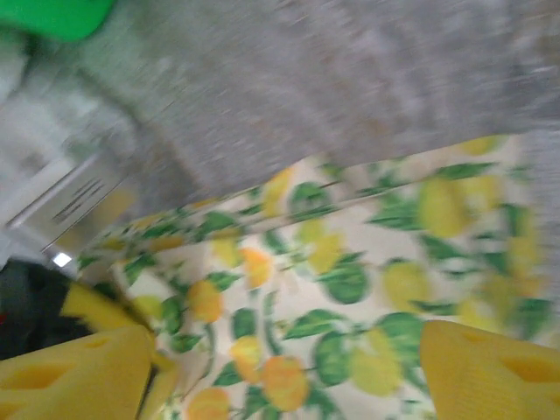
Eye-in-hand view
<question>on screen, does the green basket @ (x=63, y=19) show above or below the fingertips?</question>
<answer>The green basket @ (x=63, y=19) appears above the fingertips in the image.</answer>
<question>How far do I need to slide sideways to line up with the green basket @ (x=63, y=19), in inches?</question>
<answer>From here, 5.9 in to the left.</answer>
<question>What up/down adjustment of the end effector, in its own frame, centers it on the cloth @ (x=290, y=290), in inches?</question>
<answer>Shift 1.1 in down.</answer>
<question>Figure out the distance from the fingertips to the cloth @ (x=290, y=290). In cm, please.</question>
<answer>The cloth @ (x=290, y=290) is 6.2 cm away.</answer>
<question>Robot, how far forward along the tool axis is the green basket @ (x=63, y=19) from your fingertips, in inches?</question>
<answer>Something like 7.8 in.</answer>
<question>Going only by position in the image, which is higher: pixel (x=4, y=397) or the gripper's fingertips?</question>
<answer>In the image, the gripper's fingertips appear higher than pixel (x=4, y=397).</answer>
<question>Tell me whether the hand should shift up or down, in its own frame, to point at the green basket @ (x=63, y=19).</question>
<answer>Move up.</answer>
